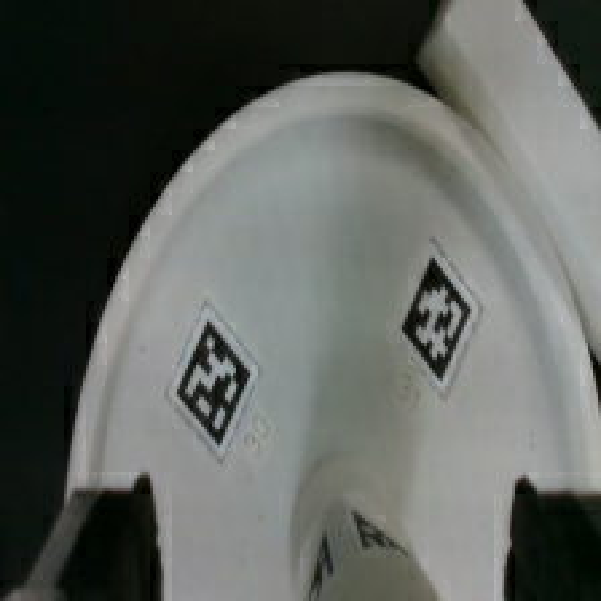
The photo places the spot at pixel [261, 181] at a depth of 6.4 inches.
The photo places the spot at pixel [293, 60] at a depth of 6.5 inches.
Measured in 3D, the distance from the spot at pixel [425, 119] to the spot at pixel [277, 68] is 2.2 inches.
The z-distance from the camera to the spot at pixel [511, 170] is 6.1 inches.
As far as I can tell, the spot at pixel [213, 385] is 6.5 inches from the camera.
